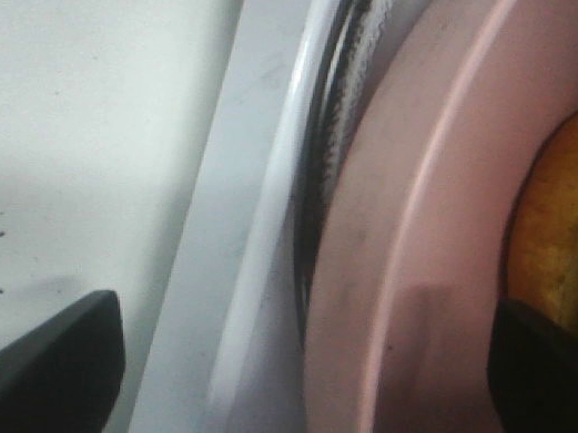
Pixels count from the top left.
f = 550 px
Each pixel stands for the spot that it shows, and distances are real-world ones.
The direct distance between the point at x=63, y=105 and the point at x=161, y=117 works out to 0.024 m.
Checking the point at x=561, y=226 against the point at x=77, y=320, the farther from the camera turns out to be the point at x=561, y=226.
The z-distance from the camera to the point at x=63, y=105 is 0.128 m.
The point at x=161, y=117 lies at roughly 0.144 m from the camera.
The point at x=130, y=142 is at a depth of 0.140 m.
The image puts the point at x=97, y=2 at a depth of 0.128 m.
